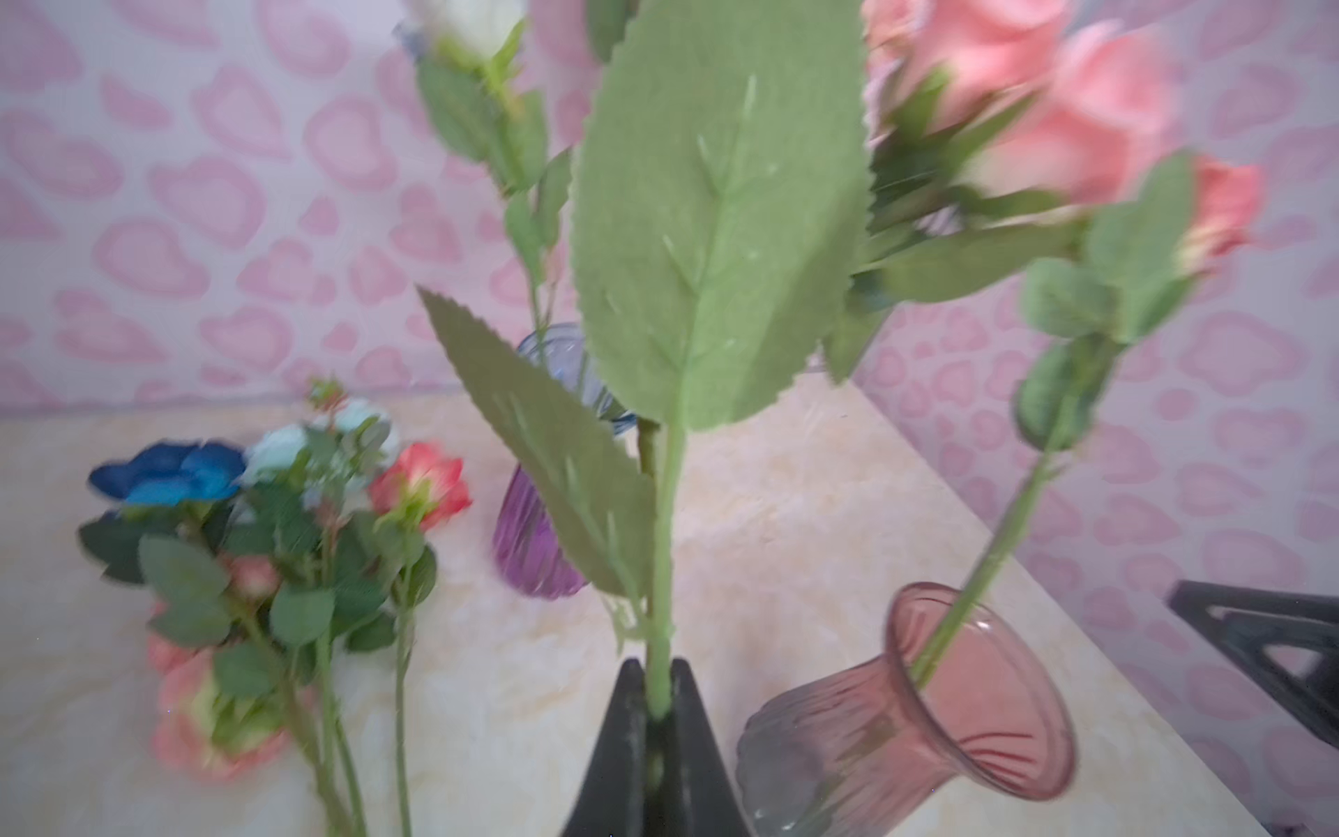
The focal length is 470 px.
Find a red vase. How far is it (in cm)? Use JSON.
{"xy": [848, 748], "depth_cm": 28.2}
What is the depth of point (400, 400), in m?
0.55
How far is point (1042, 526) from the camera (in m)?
0.68
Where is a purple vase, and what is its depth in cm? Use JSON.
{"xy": [537, 570], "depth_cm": 40.2}
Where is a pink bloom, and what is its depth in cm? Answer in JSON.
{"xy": [1081, 149], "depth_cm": 14.6}
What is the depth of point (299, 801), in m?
0.30
